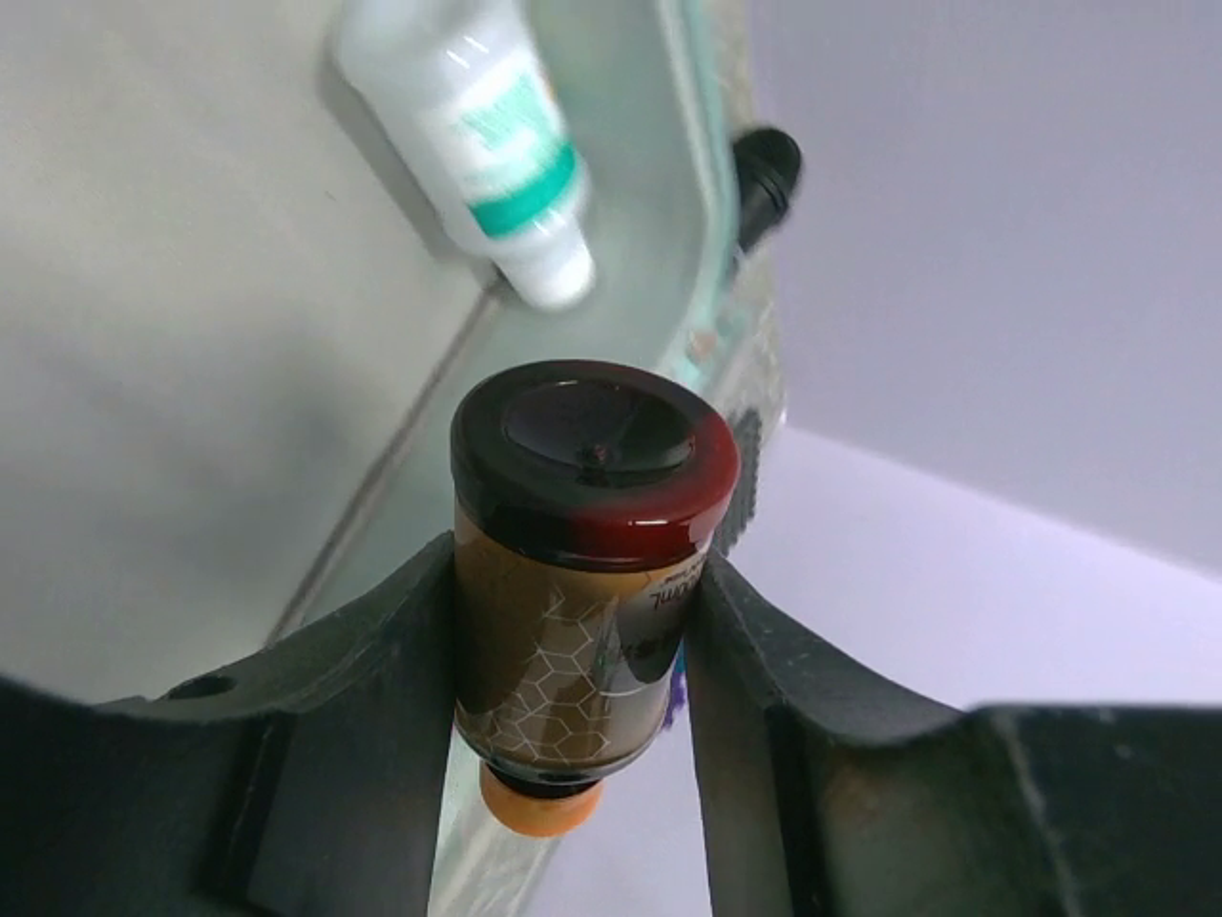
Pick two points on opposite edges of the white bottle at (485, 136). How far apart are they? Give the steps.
True size ≈ 4.3 cm
Opposite edges: (418, 181), (551, 94)
Apparent size = √((551 - 418)² + (181 - 94)²) = 159 px
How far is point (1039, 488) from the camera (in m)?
0.61
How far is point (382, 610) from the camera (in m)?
0.10
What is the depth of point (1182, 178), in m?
0.33
